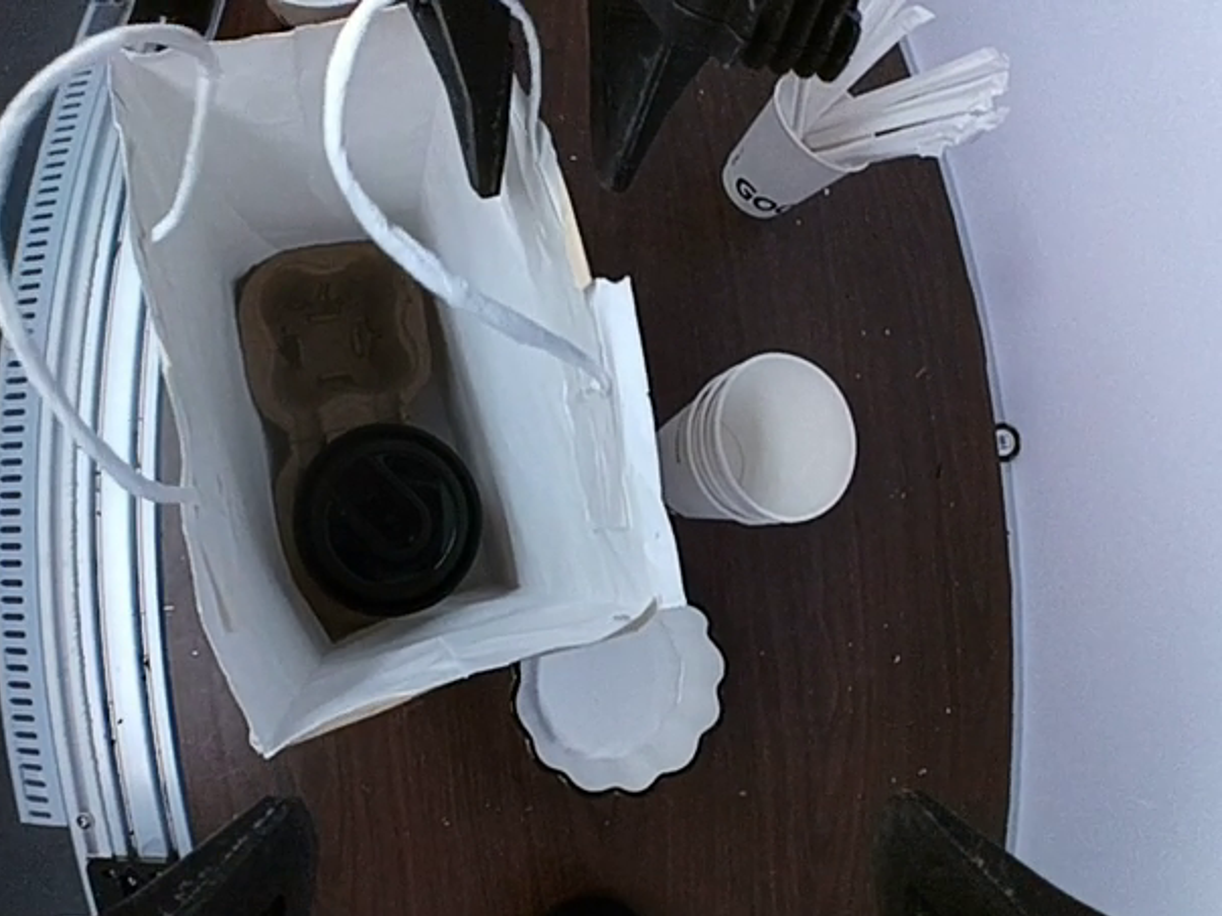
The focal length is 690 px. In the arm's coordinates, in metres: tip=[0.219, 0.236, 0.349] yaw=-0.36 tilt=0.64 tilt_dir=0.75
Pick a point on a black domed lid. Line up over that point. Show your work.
Black domed lid: at (414, 548)
Going straight down, the gripper lands at: (419, 649)
Gap right in the image ~ -0.009 m
Gap up in the image ~ 0.059 m
Image right, in the arm's axes = (cos(yaw), sin(yaw)) = (cos(-0.36), sin(-0.36)) = (0.936, -0.352)
Image up, in the arm's axes = (-sin(yaw), cos(yaw)) = (0.352, 0.936)
Move = gap right * image right + gap up * image up = -0.009 * (0.936, -0.352) + 0.059 * (0.352, 0.936) = (0.012, 0.058) m
Target = tip + move = (0.219, 0.236) + (0.012, 0.058) = (0.231, 0.294) m
Length of the move = sqrt(0.012**2 + 0.058**2) = 0.059 m
Lined up before moving (within 0.02 m)? 0.059 >= 0.02, so no
